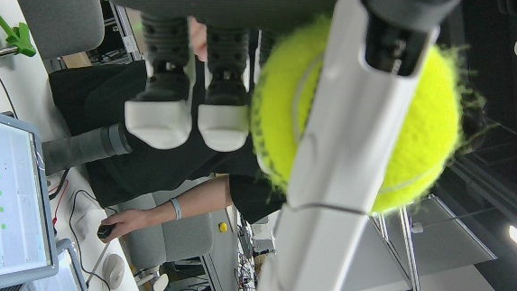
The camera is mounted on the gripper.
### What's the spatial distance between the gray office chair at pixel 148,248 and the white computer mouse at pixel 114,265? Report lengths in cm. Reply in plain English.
Close to 83.8 cm.

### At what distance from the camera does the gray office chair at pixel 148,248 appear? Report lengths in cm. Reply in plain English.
Looks like 203.5 cm.

